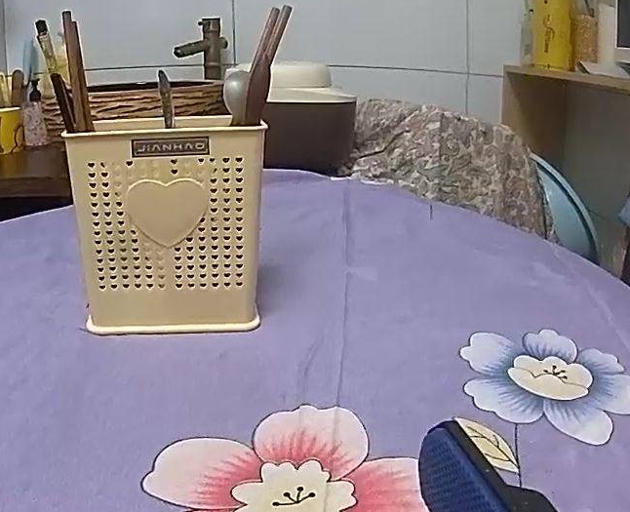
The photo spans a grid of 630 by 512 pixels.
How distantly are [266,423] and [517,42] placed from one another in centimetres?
139.3

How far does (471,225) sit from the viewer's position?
71.4 cm

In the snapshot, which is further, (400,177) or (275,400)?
(400,177)

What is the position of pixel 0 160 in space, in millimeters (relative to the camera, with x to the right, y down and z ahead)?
(-662, -209, 1143)

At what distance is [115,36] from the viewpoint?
4.433 feet

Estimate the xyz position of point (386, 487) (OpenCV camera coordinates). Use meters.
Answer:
(0.041, 0.118, 0.295)

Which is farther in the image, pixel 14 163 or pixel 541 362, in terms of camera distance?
pixel 14 163

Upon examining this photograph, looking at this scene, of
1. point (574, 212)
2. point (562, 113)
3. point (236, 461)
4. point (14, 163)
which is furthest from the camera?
point (562, 113)

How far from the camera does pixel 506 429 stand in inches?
13.55

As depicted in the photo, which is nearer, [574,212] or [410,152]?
[410,152]

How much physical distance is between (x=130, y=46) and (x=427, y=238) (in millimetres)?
1024

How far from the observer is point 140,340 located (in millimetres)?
425

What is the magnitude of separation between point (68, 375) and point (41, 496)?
0.122 meters

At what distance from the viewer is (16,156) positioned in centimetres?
119.3

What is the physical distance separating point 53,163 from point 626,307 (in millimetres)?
1041

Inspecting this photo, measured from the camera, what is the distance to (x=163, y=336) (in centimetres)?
43.5

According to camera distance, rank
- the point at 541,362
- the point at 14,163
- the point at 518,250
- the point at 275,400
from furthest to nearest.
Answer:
1. the point at 14,163
2. the point at 518,250
3. the point at 541,362
4. the point at 275,400

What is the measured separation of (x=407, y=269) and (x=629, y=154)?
89.8cm

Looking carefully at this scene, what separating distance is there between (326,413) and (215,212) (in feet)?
0.529

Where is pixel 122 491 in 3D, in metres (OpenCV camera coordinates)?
(-0.093, 0.119, 0.274)

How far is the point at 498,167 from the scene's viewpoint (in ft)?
3.465

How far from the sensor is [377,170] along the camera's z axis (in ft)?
3.463

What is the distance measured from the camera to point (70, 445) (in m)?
0.303
